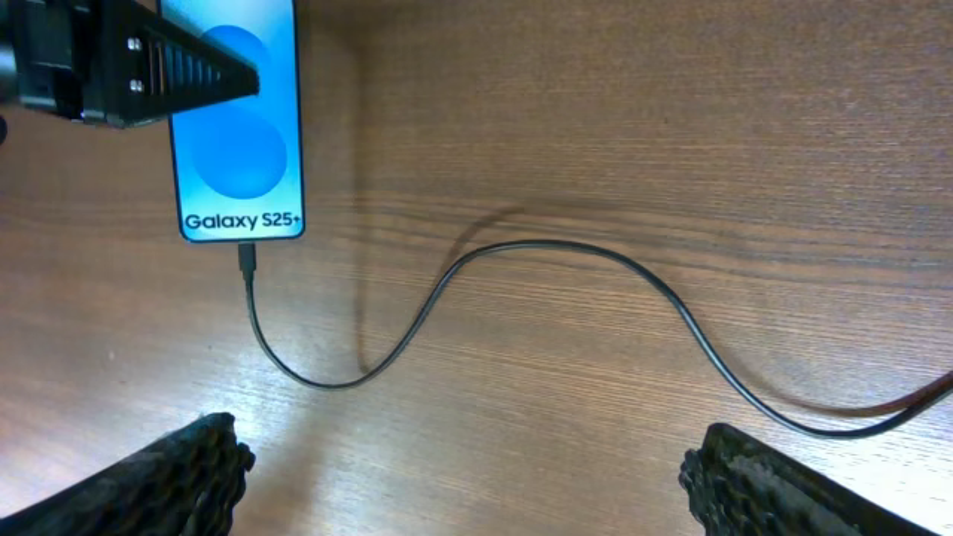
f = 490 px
forward gap from the jaw tips along the gripper's axis to the phone seen at (236, 136) = 9.3 in
sideways move to the phone seen at (236, 136) = left by 5.9 in
